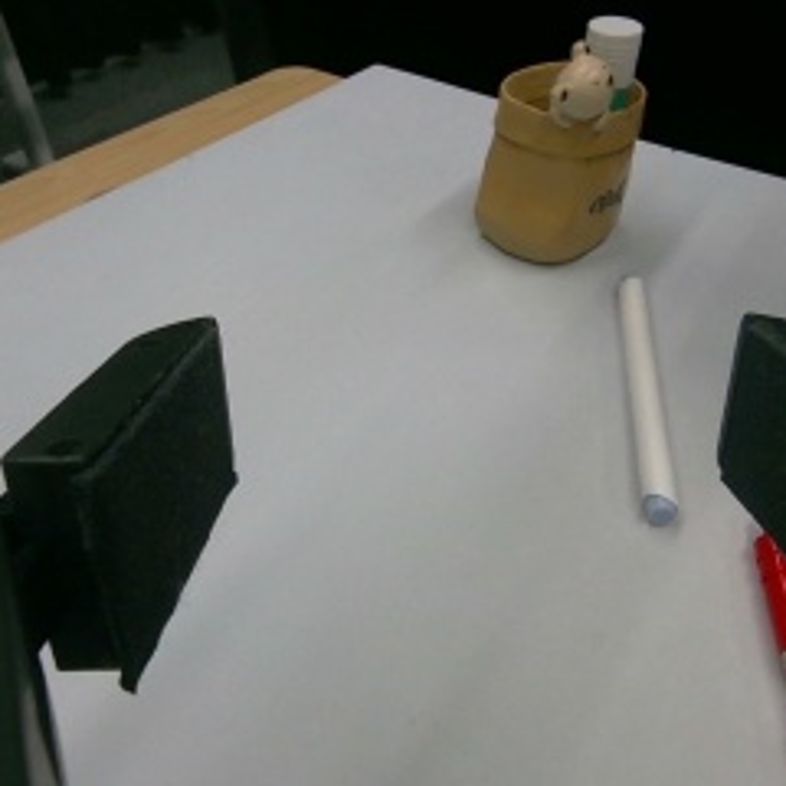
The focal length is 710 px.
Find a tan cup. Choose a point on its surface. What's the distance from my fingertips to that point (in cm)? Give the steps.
Where the fingertips would meet: pixel (460, 362), depth ≈ 10.8 cm
Tan cup: pixel (558, 171), depth ≈ 33.9 cm
Forward = object depth - fingertip depth = 33.9 - 10.8 = 23.1 cm
Right of the fingertips ≈ 5.7 cm
Down from the fingertips ≈ -10.1 cm
Distance = √(forward² + right² + down²) = √(23.1² + 5.7² + (-10.1)²) = 25.8 cm
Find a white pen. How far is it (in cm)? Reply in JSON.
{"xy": [640, 352], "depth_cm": 31.4}
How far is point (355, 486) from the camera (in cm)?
26.8
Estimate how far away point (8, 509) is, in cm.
7.4
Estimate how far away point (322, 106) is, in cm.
51.9
